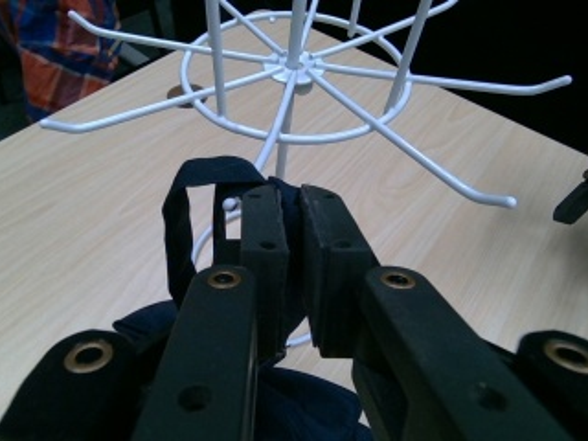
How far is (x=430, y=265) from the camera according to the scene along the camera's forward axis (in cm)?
37.5

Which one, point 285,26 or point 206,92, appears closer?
point 206,92

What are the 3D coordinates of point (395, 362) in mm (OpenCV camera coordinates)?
(16, 23, 64)

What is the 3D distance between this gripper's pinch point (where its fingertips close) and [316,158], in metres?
0.339

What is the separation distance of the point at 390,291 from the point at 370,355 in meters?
0.015

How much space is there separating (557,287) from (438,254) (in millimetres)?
109

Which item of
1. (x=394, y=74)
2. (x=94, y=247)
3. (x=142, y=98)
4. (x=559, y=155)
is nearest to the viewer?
(x=394, y=74)

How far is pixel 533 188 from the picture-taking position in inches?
18.09

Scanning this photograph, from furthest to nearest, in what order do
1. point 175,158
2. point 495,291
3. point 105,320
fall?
point 175,158 → point 495,291 → point 105,320

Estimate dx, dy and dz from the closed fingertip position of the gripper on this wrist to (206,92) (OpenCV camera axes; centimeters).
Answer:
(-3.6, -5.3, 4.5)

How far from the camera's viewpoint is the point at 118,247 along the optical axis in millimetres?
342

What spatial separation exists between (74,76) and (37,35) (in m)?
0.105

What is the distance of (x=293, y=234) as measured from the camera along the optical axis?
0.382 feet

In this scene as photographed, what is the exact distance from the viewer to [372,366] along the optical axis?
0.259ft

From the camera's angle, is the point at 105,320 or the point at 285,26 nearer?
the point at 105,320

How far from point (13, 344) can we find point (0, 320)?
0.082 feet

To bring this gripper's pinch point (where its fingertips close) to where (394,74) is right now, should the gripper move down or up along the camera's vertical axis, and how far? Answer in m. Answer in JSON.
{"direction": "up", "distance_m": 0.068}

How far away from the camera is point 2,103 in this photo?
4.232 ft

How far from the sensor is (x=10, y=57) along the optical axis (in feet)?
4.542

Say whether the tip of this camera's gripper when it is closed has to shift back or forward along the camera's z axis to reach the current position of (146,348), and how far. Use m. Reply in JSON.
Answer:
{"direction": "back", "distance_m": 0.044}

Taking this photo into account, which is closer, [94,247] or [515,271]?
[94,247]

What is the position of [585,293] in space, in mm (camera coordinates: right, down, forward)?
(262, 66, 381)

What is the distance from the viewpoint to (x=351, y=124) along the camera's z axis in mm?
488

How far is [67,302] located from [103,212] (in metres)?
0.093

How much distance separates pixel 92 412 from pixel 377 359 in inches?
1.97

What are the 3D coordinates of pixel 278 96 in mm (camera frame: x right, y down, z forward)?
(-21, -156, 503)

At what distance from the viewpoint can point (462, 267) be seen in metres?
0.380
